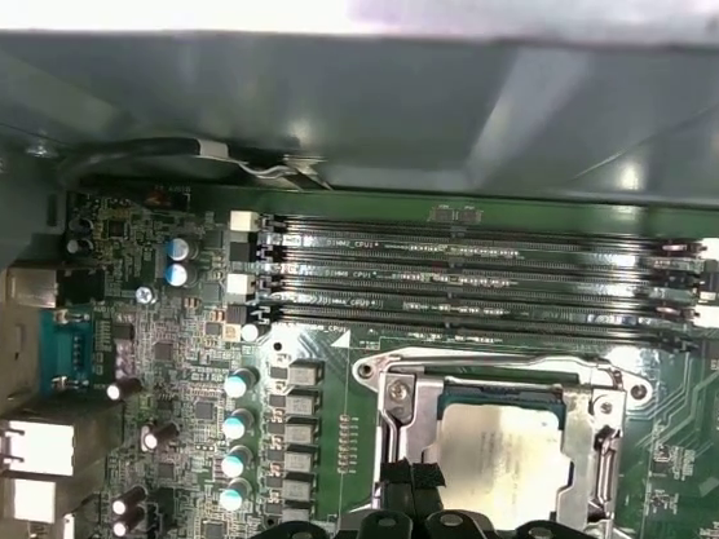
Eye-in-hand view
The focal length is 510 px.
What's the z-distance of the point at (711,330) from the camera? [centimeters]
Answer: 15.3 centimeters from the camera.
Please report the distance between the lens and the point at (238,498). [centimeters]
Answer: I'd estimate 18.1 centimeters.
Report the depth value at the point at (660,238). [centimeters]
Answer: Looks like 16.7 centimeters.
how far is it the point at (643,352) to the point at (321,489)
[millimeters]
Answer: The distance is about 125 millimeters.
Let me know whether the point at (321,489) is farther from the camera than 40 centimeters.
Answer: Nope.
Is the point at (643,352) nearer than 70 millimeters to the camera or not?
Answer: Nope.
